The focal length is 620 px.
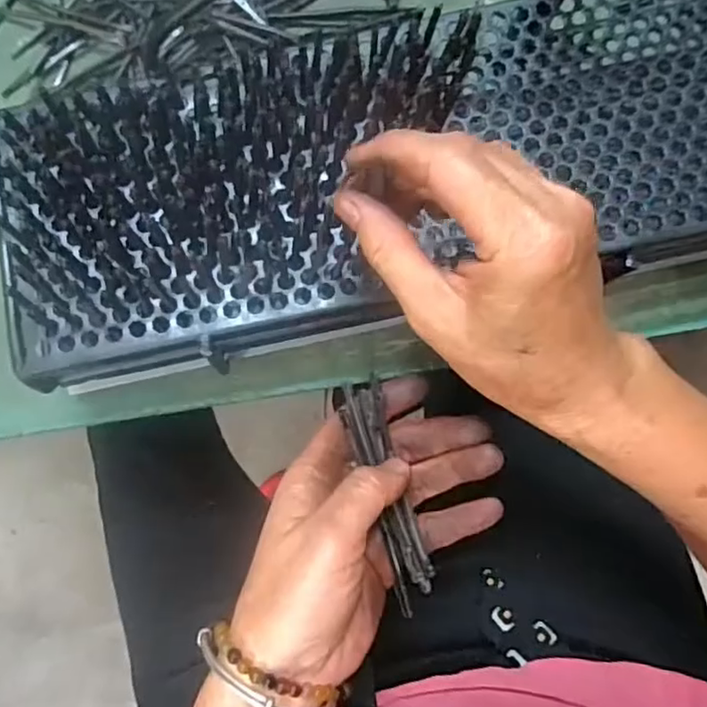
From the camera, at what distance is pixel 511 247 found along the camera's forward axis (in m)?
0.203

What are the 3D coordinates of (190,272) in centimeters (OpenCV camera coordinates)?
(-8.2, -4.0, 29.7)

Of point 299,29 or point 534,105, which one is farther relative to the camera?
point 299,29

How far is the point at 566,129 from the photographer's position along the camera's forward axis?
0.325m

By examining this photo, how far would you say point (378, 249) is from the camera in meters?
0.239

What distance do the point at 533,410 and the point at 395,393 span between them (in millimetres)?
73

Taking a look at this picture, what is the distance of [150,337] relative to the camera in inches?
11.52

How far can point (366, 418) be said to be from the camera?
0.954 feet

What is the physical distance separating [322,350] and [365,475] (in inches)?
5.00

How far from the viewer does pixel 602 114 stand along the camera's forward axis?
32.8 centimetres

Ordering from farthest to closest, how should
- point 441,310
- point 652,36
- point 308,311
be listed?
1. point 652,36
2. point 308,311
3. point 441,310

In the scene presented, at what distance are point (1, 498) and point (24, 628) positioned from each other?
0.202 meters

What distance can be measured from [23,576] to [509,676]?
834mm

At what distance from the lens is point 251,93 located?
39.9 cm

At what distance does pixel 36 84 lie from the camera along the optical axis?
395 millimetres

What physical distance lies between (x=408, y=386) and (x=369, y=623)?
0.108 meters

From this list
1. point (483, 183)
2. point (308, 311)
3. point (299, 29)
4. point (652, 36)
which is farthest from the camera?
point (299, 29)

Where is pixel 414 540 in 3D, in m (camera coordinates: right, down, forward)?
(0.027, 0.087, 0.288)

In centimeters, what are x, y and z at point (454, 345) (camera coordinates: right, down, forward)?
(3.6, -0.2, 23.5)

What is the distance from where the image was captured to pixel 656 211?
0.319 m

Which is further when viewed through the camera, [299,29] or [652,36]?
[299,29]

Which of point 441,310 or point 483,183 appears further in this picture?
point 441,310

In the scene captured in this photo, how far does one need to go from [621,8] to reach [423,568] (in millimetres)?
300
